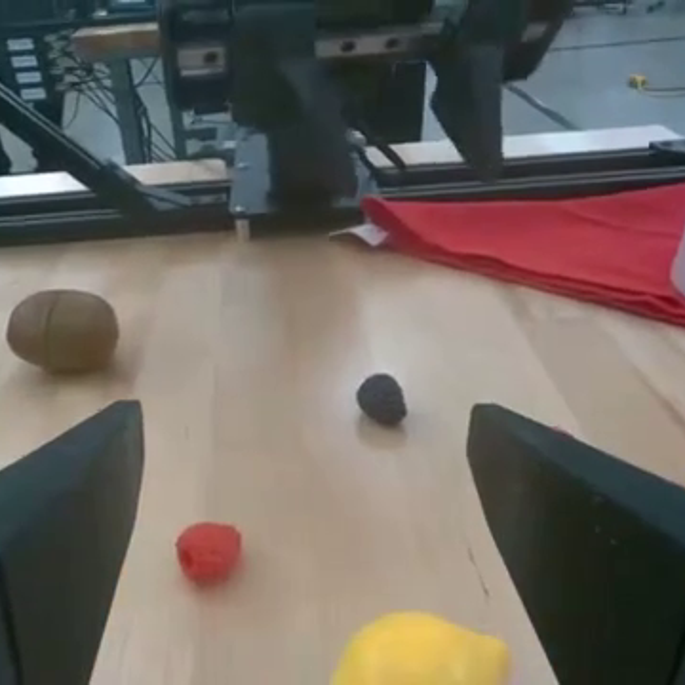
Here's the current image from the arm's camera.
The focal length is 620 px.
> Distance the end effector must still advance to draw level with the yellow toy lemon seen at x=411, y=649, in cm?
approximately 4.6 centimetres
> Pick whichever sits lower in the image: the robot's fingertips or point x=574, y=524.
point x=574, y=524
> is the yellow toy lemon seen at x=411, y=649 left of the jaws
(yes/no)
no
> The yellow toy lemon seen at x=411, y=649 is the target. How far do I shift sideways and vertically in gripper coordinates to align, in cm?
right by 3.8 centimetres, down by 9.9 centimetres
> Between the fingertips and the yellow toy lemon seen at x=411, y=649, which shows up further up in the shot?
the fingertips
